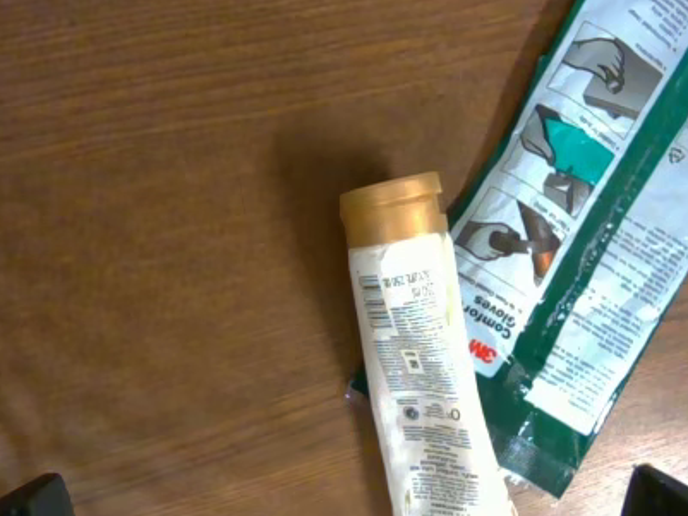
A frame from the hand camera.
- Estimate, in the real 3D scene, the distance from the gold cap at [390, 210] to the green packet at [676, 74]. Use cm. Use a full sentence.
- The Euclidean distance from the gold cap at [390, 210] to the green packet at [676, 74] measures 17.9 centimetres.
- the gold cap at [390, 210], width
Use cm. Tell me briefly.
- The gold cap at [390, 210] is approximately 2.4 centimetres in width.
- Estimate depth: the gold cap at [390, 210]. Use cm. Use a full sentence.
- Relative to the camera, the gold cap at [390, 210] sits at a depth of 24.0 centimetres.
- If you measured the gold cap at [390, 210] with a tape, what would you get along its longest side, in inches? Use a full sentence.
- The actual length of the gold cap at [390, 210] is close to 1.6 inches.
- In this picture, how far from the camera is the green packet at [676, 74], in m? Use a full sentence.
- The green packet at [676, 74] lies at roughly 0.288 metres from the camera.
